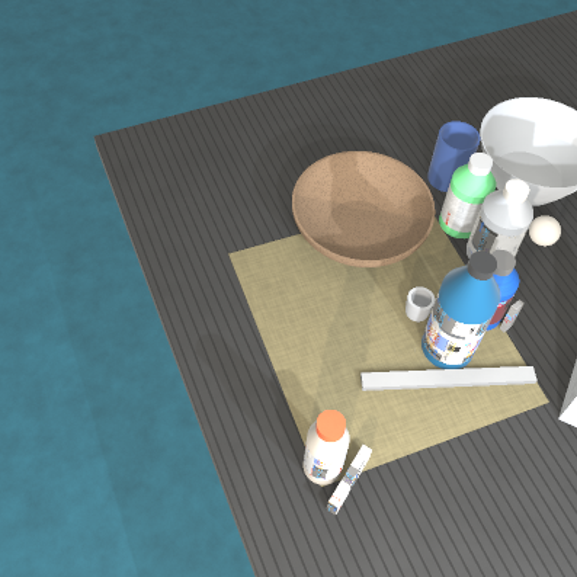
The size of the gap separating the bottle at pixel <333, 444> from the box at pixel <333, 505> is 0.7 centimeters.
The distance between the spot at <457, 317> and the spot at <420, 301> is 14.4 centimeters.
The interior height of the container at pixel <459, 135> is 8.5 centimeters.
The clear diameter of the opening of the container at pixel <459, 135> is 5.3 centimeters.
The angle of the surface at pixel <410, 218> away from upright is 56°.
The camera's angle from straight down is 33°.
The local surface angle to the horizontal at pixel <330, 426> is 0°.
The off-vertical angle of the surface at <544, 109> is 19°.
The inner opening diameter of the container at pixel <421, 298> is 2.7 centimeters.
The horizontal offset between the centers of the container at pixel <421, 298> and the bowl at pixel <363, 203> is 15.5 centimeters.
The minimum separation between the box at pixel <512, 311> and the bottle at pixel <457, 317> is 4.3 centimeters.
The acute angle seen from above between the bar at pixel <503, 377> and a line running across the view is 3°.
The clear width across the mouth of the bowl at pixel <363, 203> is 18.9 centimeters.
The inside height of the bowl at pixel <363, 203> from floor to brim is 4.9 centimeters.
